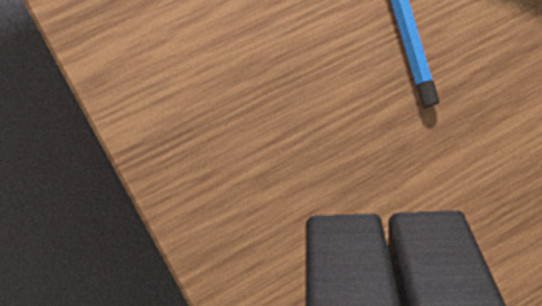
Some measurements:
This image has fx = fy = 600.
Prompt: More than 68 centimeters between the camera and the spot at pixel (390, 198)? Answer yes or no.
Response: No.

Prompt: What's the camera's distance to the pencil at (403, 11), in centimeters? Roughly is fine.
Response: About 34 centimeters.

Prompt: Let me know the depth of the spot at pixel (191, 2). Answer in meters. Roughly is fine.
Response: About 0.33 meters.

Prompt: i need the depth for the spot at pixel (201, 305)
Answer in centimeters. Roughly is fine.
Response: About 31 centimeters.

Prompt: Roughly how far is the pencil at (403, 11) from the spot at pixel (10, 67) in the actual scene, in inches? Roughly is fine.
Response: About 32 inches.

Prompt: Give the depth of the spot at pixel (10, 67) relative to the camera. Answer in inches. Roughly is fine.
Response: About 39 inches.

